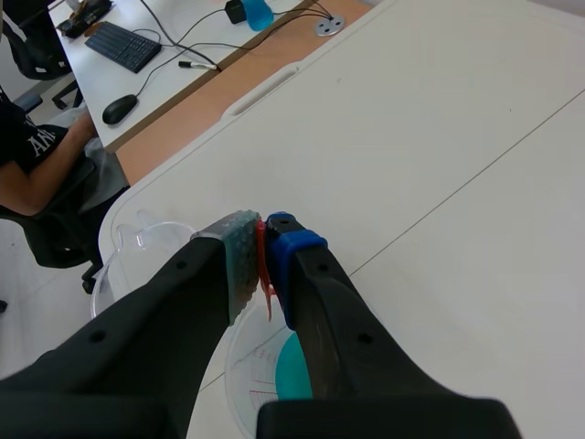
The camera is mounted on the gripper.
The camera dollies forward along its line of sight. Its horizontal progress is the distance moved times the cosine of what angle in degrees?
55
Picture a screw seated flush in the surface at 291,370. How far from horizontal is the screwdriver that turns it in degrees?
80
